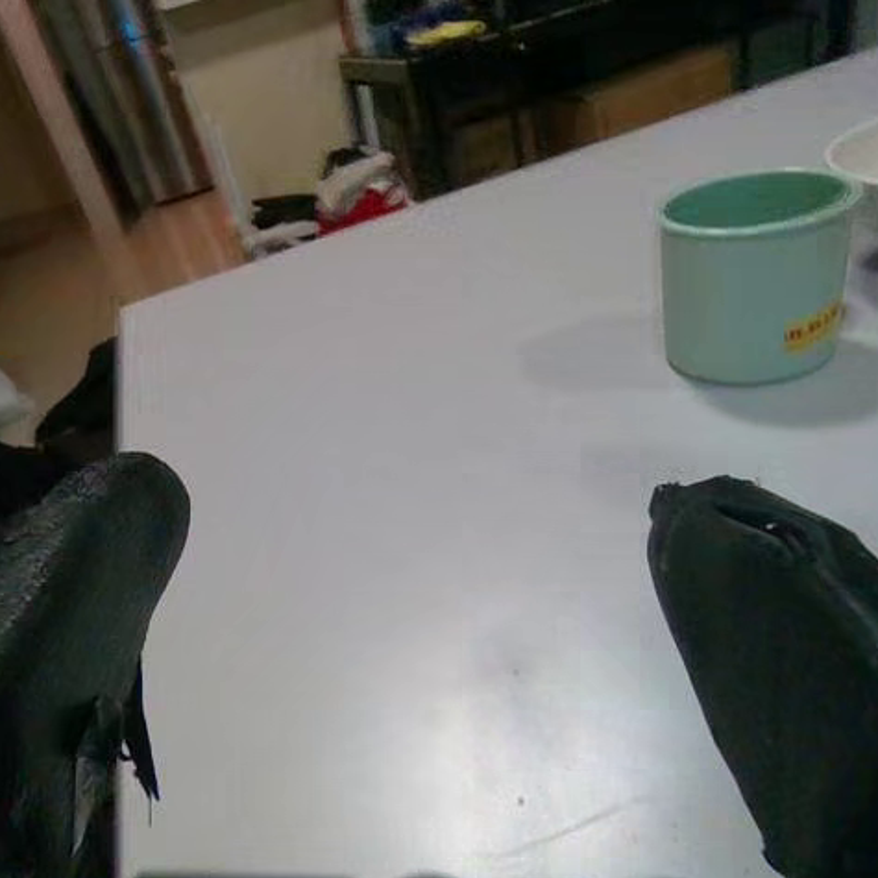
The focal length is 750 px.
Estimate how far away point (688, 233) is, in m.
0.34
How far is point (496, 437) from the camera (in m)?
0.39
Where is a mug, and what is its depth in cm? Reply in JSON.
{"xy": [755, 276], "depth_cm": 33.0}
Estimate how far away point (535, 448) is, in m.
0.37
